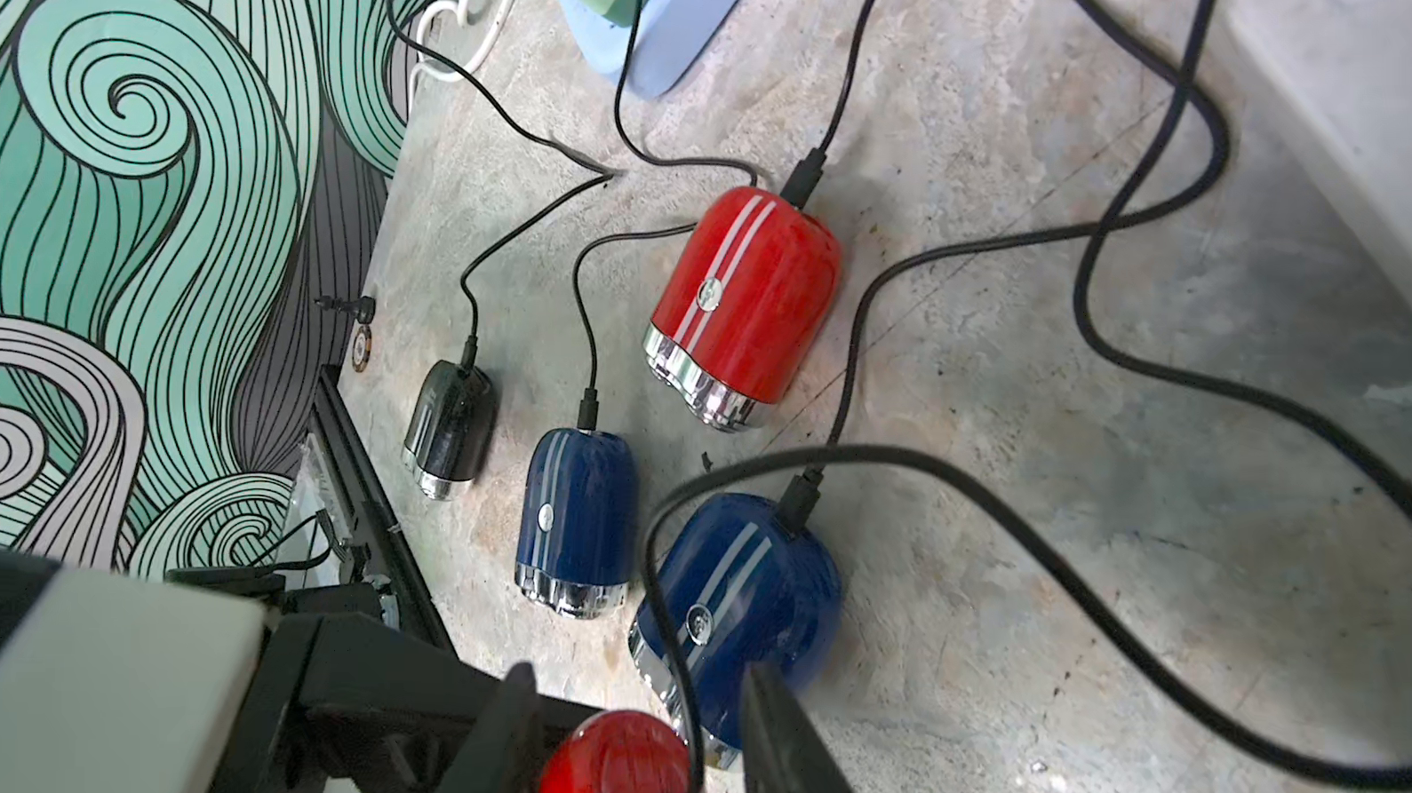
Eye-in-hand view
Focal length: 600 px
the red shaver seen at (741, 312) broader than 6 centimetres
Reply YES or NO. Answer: NO
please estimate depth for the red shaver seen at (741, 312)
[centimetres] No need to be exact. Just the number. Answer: 18
